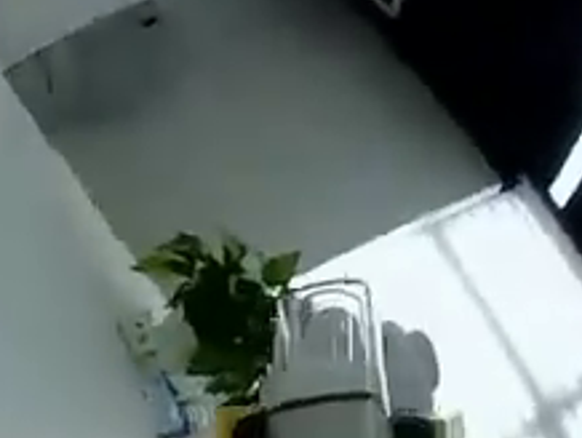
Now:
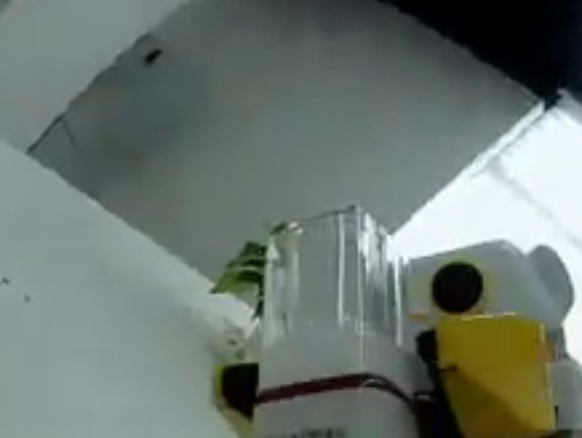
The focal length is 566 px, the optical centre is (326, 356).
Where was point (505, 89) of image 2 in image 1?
[470, 161]
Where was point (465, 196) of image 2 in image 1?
[400, 251]
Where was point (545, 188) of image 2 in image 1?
[479, 265]
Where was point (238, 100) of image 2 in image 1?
[215, 90]
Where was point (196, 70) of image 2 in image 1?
[185, 48]
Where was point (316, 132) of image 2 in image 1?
[278, 144]
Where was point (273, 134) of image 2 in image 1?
[236, 134]
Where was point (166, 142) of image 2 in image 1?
[133, 109]
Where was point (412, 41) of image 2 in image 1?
[398, 87]
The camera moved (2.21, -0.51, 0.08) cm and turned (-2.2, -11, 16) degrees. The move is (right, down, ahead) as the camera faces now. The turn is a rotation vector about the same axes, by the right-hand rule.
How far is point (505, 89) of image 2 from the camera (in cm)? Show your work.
Match in image 1: (470, 161)
Lens distortion: too large to triangulate
Estimated depth ≈ 265.9 cm
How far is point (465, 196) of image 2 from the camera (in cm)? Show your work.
Match in image 1: (400, 251)
Lens distortion: too large to triangulate
Estimated depth ≈ 262.5 cm
